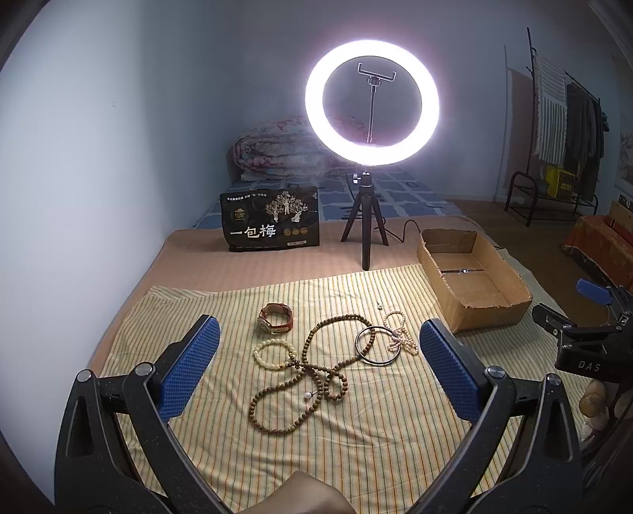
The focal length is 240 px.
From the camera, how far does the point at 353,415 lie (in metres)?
0.247

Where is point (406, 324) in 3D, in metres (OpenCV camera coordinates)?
(0.147, 0.123, 0.372)

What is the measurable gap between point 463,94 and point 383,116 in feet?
2.454

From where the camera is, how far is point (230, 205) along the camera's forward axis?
548 millimetres

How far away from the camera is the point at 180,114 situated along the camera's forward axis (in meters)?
0.658

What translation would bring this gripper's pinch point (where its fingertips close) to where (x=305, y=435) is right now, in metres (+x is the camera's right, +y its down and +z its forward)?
(-0.014, 0.187, 0.097)

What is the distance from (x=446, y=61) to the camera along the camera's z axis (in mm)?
1242

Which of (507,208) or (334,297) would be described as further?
(507,208)

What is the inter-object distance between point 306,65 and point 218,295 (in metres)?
1.438

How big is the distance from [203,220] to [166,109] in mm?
428

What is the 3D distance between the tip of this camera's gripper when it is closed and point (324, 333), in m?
0.258

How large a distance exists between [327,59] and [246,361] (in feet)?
1.746

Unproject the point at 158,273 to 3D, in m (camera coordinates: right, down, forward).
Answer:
(-0.390, 0.058, 0.507)

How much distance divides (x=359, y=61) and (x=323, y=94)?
10.1 cm

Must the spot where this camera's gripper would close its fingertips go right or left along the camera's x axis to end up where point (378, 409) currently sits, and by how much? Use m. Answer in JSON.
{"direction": "right", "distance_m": 0.077}

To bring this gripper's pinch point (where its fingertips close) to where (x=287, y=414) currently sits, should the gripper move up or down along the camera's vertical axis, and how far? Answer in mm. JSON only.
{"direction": "down", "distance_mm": 171}

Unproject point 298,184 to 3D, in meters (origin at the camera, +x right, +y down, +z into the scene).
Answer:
(-0.089, -0.313, 1.133)

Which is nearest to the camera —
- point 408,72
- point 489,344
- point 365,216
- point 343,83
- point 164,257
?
point 489,344

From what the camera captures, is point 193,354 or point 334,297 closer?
point 193,354

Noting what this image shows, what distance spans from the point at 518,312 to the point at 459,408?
1.267 ft

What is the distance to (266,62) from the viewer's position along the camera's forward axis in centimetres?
115.0

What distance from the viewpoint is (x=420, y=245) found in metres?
0.489

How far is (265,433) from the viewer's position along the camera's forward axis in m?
0.229

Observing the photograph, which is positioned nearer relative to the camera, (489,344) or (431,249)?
(489,344)

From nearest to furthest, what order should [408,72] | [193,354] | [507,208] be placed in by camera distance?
1. [193,354]
2. [408,72]
3. [507,208]

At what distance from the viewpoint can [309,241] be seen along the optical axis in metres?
0.596

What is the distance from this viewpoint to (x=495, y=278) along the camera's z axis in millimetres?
425
